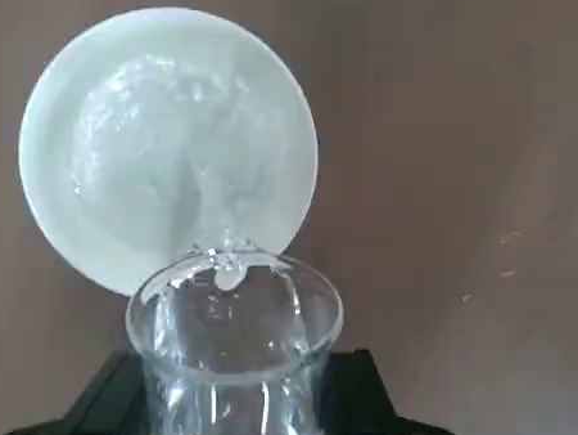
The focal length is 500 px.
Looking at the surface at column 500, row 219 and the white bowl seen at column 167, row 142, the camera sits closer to the white bowl seen at column 167, row 142.
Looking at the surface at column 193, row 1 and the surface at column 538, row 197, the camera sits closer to the surface at column 193, row 1.
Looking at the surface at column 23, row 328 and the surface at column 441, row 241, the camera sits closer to the surface at column 23, row 328.
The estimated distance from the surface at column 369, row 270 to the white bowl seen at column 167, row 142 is 132 mm.
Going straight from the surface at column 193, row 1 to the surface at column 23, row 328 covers 179 mm.
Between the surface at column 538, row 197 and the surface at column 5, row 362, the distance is 307 mm.
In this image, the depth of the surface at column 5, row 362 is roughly 243 mm.
